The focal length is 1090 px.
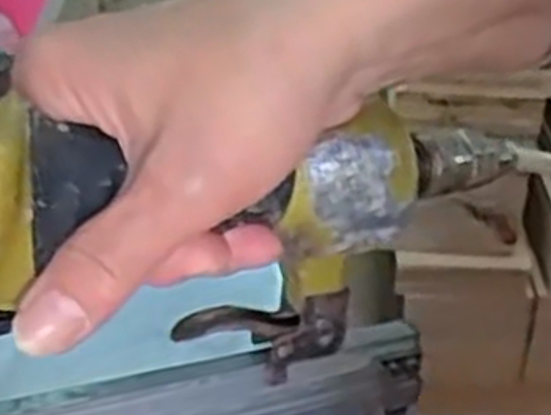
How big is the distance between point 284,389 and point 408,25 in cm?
14.5

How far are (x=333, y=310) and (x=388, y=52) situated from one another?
4.21 inches

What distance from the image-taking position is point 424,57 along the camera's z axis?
1.024 ft

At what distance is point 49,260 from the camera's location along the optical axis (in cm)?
29.2

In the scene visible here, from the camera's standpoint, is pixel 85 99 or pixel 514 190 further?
pixel 514 190

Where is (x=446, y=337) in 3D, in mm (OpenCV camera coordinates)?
(131, 99, 825)

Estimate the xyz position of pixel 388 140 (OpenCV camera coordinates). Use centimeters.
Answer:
(3.5, -2.1, 33.7)

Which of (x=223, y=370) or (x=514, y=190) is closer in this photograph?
(x=223, y=370)

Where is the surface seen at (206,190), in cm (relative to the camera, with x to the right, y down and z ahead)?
(-1.8, -0.4, 27.9)

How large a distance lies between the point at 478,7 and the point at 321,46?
0.051 meters

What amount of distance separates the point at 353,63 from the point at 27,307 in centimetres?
10.9

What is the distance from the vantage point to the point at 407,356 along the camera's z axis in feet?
1.337

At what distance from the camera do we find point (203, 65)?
11.03 inches

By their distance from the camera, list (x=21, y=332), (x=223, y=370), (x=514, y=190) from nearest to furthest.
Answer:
(x=21, y=332)
(x=223, y=370)
(x=514, y=190)

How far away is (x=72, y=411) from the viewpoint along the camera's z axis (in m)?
0.338

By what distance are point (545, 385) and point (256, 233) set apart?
0.585 meters

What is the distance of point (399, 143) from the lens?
339 millimetres

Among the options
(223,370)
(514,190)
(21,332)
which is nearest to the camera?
(21,332)

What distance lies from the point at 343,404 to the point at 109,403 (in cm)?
9.5

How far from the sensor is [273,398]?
38.0 centimetres

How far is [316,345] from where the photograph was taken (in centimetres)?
38.0

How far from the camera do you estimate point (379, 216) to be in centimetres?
33.9
